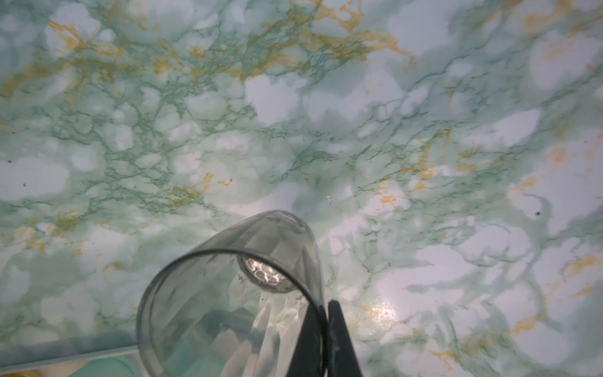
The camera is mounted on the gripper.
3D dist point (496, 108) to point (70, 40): 37.3 centimeters
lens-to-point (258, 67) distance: 19.8 centimeters
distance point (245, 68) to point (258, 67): 1.1 centimeters
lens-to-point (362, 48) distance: 18.9 centimeters
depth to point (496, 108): 18.1 centimeters
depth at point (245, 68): 19.9 centimeters
